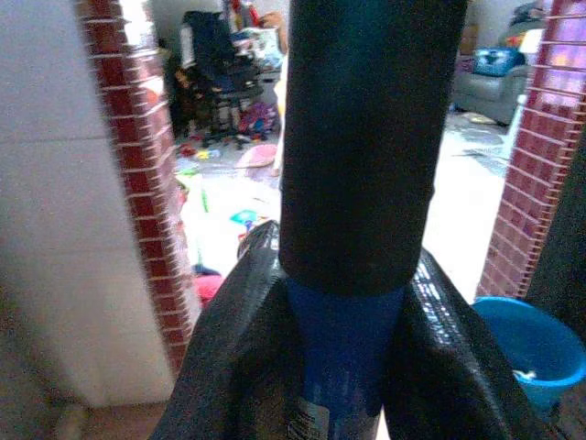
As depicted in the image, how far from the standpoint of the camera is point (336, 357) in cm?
6.3

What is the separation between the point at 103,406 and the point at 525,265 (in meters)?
1.17

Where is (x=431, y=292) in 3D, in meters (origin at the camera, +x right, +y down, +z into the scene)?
(0.024, 0.013, 0.064)

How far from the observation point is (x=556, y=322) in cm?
89.1

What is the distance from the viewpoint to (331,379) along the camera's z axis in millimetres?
65

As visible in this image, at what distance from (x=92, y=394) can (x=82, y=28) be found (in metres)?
0.88

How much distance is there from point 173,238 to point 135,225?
0.08m

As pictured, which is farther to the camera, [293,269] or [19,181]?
[19,181]

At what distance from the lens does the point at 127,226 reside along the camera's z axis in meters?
0.76

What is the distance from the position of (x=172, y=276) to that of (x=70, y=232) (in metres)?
0.22

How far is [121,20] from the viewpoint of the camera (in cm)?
59.5

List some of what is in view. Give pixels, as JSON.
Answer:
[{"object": "black top grip", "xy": [358, 137]}]

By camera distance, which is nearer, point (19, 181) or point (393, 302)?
point (393, 302)

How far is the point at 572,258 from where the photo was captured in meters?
0.93

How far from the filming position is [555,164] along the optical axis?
83.8 cm

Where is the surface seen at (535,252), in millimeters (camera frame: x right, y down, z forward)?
(594, 92, 923)

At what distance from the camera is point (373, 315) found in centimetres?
6.1
